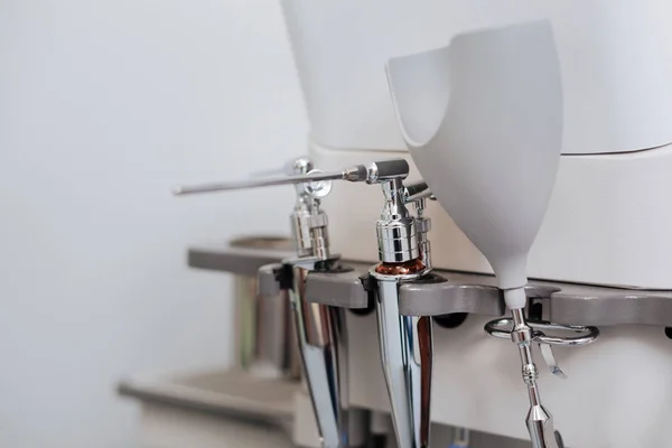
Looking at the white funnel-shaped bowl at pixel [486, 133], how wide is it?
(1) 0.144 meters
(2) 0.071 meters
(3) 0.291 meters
(2) 0.071 meters
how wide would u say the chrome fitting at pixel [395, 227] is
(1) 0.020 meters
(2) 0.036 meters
(1) 0.020 meters
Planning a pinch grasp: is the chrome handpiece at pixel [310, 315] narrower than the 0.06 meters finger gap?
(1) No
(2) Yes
(2) Yes
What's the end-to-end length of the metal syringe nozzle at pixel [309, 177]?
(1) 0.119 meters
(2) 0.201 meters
(1) 0.119 meters
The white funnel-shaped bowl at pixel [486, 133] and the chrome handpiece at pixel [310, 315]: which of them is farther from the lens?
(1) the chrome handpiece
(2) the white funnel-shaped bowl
(1) the chrome handpiece
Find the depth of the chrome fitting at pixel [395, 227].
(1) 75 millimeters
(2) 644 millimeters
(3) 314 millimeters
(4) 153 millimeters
(2) 644 millimeters
